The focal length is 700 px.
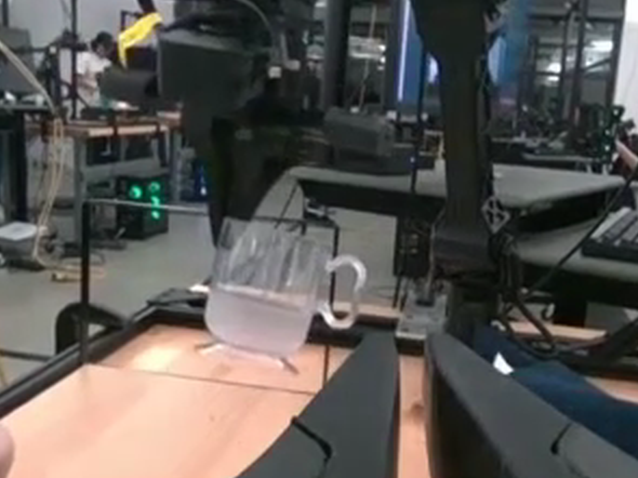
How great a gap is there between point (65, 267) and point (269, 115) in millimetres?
4526

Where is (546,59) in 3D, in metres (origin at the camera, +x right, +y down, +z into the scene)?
(1.600, -1.260, 4.872)

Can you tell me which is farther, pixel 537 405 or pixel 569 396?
pixel 569 396

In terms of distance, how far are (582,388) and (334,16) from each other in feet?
3.019

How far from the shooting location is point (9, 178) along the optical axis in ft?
15.938

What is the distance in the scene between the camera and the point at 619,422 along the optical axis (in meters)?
0.540

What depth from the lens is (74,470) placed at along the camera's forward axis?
41.7cm

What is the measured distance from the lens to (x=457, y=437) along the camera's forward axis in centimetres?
8.3

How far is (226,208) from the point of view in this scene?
17.32 inches

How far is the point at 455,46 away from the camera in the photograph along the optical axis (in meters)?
0.633

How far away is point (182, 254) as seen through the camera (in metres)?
4.916

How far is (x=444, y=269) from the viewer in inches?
30.36

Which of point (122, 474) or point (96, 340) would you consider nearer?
point (122, 474)

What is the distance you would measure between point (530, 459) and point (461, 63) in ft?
2.013

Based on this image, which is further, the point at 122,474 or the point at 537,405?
the point at 122,474

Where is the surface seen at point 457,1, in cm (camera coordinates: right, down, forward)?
(12.1, -20.7, 60.8)

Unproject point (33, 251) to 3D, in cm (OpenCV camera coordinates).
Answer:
(-187.4, 8.8, 467.8)

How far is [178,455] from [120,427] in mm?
57

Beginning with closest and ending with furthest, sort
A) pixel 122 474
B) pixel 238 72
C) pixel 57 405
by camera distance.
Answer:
pixel 238 72
pixel 122 474
pixel 57 405

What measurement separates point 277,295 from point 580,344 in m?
0.471

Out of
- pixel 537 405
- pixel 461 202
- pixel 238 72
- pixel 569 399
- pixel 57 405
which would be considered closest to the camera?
pixel 537 405

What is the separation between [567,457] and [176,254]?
4938 millimetres

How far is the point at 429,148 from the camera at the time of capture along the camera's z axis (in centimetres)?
128.0
